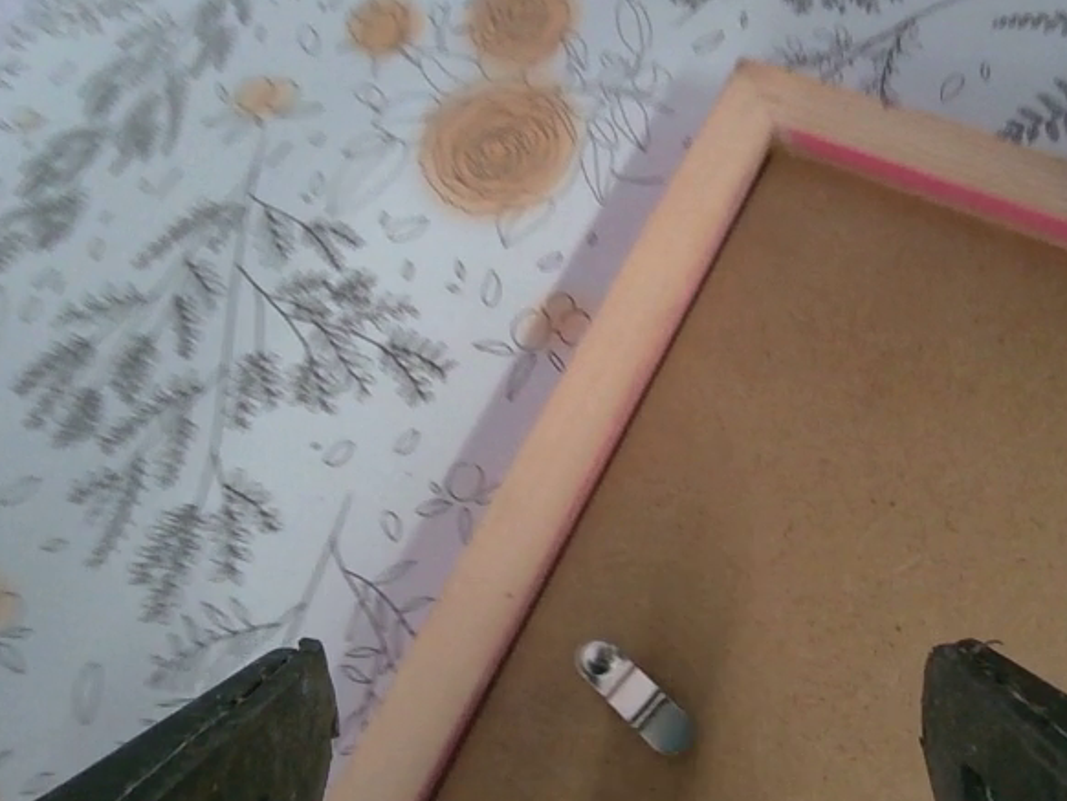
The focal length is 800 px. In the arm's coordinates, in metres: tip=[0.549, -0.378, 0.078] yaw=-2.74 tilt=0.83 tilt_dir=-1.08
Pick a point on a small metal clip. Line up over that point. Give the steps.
Small metal clip: at (646, 706)
Spot straight below the gripper: (650, 698)
Gap right in the picture ≈ 0.000 m
Gap up in the picture ≈ -0.001 m
Picture right, in the arm's axes = (cos(yaw), sin(yaw)) = (cos(-2.74), sin(-2.74)) = (-0.920, -0.391)
Picture up, in the arm's axes = (-sin(yaw), cos(yaw)) = (0.391, -0.920)
Move = gap right × picture right + gap up × picture up = 0.000 × (-0.920, -0.391) + (-0.001) × (0.391, -0.920) = (0.000, 0.001) m
Goal = tip + move = (0.549, -0.378) + (0.000, 0.001) = (0.549, -0.377) m
Length of the move = √(0.000² + 0.001²) = 0.001 m
Lined up to begin with (within 0.02 m)? 0.001 < 0.02, so yes
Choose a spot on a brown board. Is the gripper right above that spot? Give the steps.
Brown board: at (952, 449)
Spot straight below the gripper: (650, 698)
Gap right in the picture ≈ 0.058 m
Gap up in the picture ≈ 0.044 m
Picture right, in the arm's axes = (cos(yaw), sin(yaw)) = (cos(-2.74), sin(-2.74)) = (-0.920, -0.391)
Picture up, in the arm's axes = (-sin(yaw), cos(yaw)) = (0.391, -0.920)
Move = gap right × picture right + gap up × picture up = 0.058 × (-0.920, -0.391) + 0.044 × (0.391, -0.920) = (-0.036, -0.063) m
Goal = tip + move = (0.549, -0.378) + (-0.036, -0.063) = (0.513, -0.441) m
Length of the move = √((-0.036)² + (-0.063)²) = 0.073 m
Lined up (within 0.02 m)? 0.073 ≥ 0.02, so no
